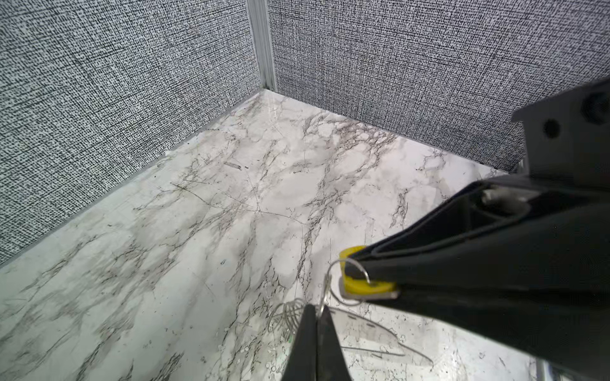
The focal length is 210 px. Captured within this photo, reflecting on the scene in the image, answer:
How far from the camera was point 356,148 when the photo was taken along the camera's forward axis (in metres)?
0.500

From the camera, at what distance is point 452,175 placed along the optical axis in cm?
45.2

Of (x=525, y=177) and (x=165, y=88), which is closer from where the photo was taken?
(x=525, y=177)

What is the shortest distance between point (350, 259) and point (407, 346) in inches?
10.01

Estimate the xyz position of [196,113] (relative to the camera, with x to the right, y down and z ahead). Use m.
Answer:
(-0.303, -0.198, 0.545)

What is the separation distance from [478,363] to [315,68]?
2.188 feet

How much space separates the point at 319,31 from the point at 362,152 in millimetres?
318

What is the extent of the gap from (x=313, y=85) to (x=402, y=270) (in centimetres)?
66.2

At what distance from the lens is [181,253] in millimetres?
341

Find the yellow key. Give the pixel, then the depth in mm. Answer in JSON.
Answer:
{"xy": [356, 286], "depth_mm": 84}

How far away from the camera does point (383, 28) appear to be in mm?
469

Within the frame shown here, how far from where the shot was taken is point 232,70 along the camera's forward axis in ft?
1.938

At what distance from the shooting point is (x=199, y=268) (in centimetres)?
32.6

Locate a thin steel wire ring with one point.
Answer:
(326, 290)

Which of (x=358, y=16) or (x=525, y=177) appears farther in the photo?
(x=358, y=16)

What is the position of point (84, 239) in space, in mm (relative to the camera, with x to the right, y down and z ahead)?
(-382, 67, 354)

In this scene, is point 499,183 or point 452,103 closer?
point 499,183

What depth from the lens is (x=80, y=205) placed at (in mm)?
408

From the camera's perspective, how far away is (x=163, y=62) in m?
0.446
